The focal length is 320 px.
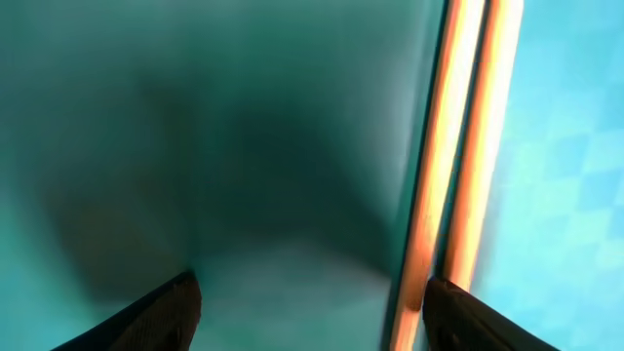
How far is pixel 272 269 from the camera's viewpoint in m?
0.093

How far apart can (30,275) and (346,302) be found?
0.093m

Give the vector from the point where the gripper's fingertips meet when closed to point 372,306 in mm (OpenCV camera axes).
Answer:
(20, 8, 7)

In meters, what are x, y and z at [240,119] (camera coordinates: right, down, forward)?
(-0.017, -0.013, 0.074)

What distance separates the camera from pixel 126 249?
0.087m

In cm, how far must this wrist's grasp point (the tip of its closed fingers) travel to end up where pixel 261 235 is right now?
2.3

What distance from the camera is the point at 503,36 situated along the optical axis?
68 millimetres

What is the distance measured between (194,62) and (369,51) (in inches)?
1.50

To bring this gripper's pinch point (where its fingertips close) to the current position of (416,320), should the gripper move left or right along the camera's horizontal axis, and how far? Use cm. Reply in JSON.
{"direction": "right", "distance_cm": 3.4}

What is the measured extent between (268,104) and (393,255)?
0.056 m

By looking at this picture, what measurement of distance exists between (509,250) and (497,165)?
0.031 meters

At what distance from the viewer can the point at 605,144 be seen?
8.3 centimetres

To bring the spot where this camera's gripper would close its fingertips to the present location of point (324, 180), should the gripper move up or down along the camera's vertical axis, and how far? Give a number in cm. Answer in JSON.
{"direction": "up", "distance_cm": 3.3}

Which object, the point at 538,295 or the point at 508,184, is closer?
the point at 508,184

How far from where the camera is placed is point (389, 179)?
8.3 cm

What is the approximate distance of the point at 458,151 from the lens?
81mm

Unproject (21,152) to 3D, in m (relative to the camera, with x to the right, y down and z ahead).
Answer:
(-0.069, -0.006, 0.074)

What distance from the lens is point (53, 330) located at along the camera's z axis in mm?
99

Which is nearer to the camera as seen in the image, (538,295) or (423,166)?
(423,166)

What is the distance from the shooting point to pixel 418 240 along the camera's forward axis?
0.088 metres

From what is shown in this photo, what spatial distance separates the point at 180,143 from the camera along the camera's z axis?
0.248ft

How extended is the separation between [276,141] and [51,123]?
5.2 centimetres

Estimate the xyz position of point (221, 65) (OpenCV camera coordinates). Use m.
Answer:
(-0.020, -0.024, 0.069)
